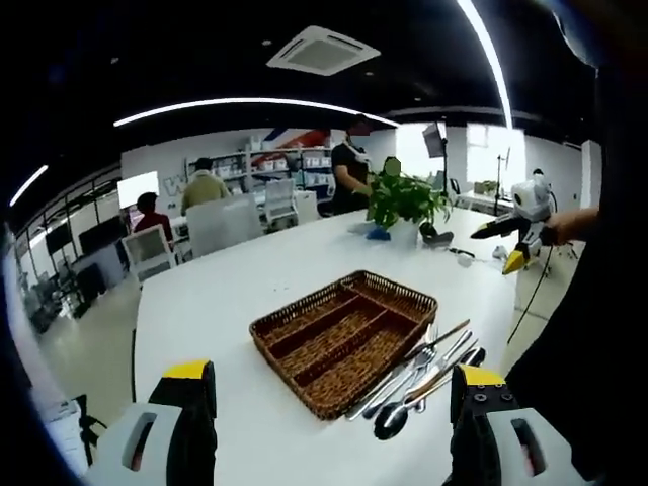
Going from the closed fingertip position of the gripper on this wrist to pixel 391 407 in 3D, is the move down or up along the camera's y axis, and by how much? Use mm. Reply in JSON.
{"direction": "down", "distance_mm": 177}

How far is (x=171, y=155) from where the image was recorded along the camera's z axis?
3.605 m

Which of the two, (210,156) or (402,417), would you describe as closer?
(402,417)

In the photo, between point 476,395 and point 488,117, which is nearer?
point 476,395

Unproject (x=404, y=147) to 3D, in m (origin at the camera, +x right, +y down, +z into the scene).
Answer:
(1.927, -3.262, 5.163)

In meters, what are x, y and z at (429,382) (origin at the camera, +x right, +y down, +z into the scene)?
(0.165, 0.209, 0.308)

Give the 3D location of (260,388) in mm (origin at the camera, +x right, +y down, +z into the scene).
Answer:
(-135, 224, 319)

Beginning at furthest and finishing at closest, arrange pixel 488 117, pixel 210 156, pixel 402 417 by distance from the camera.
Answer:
pixel 210 156
pixel 488 117
pixel 402 417

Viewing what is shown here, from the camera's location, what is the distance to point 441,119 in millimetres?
4164

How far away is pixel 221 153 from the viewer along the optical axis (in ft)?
14.295

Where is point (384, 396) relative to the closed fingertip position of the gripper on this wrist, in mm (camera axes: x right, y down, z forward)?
(82, 168, 172)

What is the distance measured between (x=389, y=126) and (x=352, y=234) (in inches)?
230.96

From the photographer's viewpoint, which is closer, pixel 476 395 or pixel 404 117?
pixel 476 395

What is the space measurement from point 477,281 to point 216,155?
582.6cm

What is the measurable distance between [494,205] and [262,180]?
521.5 centimetres

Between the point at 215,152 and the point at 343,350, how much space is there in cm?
577.6

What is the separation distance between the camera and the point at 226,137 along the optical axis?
4.259m

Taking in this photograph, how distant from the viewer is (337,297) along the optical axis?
1.859 feet

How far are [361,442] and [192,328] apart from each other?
19.20 inches

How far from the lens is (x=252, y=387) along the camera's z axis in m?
0.320

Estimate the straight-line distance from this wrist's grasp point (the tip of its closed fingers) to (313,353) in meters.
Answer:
0.305

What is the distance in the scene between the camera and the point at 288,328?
0.467m

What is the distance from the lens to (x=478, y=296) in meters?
0.521

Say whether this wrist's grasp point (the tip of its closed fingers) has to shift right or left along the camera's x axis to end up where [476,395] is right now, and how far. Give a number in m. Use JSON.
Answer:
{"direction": "right", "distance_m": 0.064}

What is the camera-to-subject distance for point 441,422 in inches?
9.11

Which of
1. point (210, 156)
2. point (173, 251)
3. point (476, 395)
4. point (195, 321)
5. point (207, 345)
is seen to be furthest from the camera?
point (210, 156)

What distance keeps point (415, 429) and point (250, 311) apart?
48.0 cm
